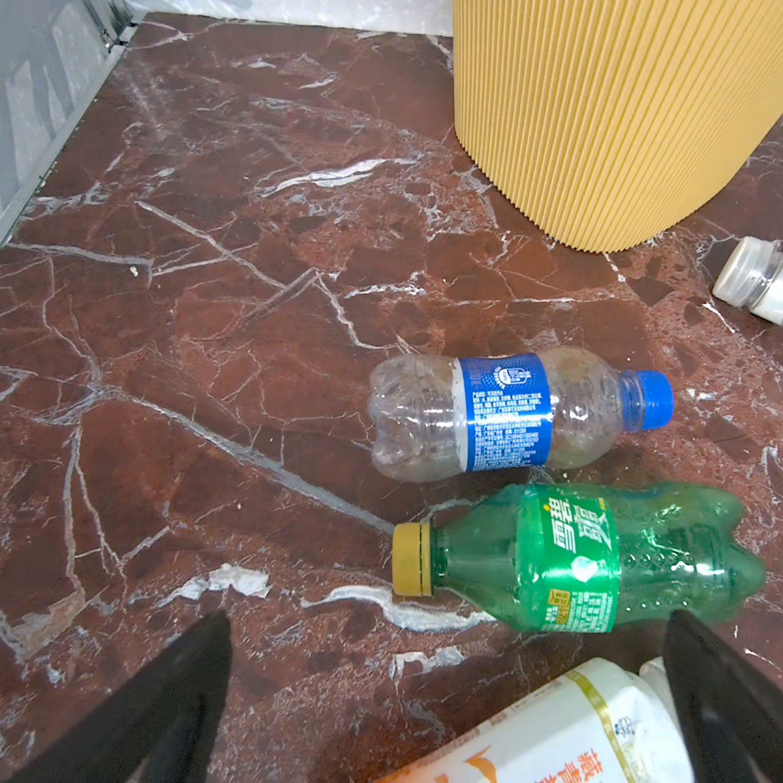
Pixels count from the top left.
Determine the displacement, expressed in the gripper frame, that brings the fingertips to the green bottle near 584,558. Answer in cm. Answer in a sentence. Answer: The gripper should go 5.9 cm right, 5.1 cm down and 7.0 cm forward.
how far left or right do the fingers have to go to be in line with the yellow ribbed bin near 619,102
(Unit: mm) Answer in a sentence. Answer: To line the gripper up with the yellow ribbed bin near 619,102, it needs to move 92 mm right.
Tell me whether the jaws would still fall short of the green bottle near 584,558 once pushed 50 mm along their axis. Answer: Yes.
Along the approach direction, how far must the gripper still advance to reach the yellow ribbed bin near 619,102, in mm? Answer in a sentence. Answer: To be level with the yellow ribbed bin near 619,102, the gripper must still advance 199 mm.
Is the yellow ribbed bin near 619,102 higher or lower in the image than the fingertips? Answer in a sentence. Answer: In the image, the yellow ribbed bin near 619,102 appears higher than the fingertips.
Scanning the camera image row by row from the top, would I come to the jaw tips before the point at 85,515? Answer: No.
